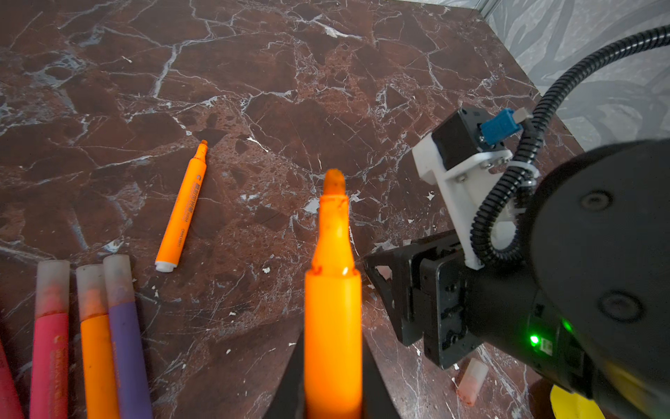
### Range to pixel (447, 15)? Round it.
Its depth is about 52 centimetres.

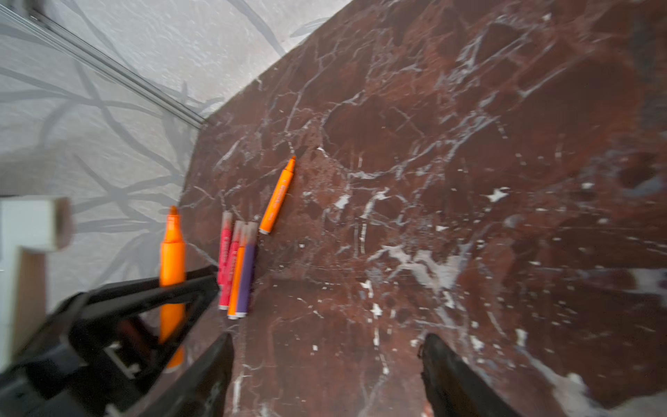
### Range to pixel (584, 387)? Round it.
Its depth is about 14 centimetres.

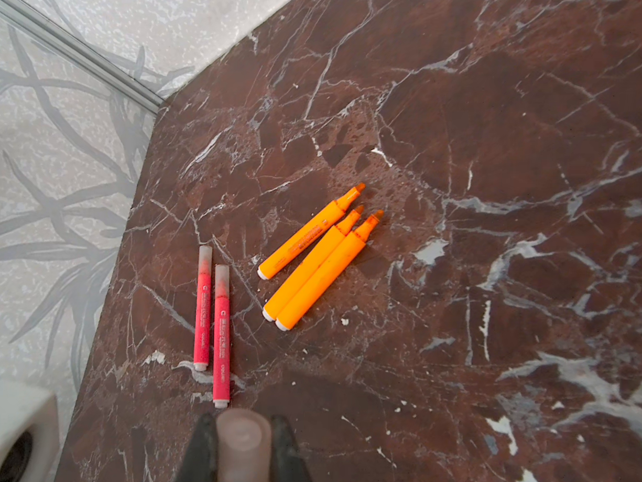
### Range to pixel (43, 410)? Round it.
Its depth is about 9 centimetres.

